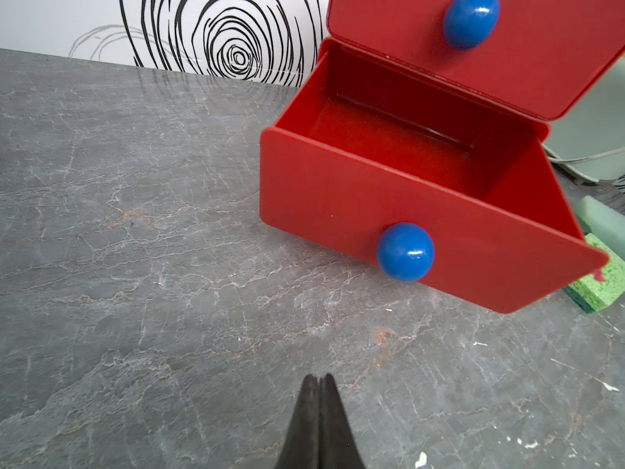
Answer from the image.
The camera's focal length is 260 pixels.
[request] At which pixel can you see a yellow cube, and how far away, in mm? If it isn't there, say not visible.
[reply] not visible
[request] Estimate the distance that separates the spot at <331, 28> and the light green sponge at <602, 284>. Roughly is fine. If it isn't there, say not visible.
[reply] About 398 mm.
